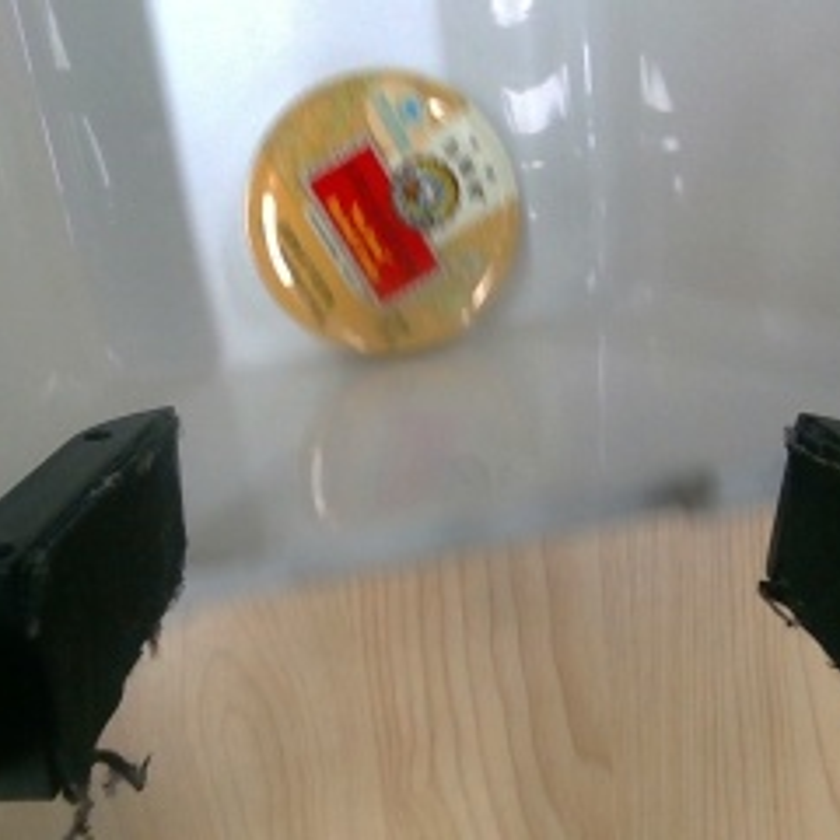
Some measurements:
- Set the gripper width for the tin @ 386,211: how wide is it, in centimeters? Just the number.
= 6.6
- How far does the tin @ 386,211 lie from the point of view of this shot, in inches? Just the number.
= 7.3
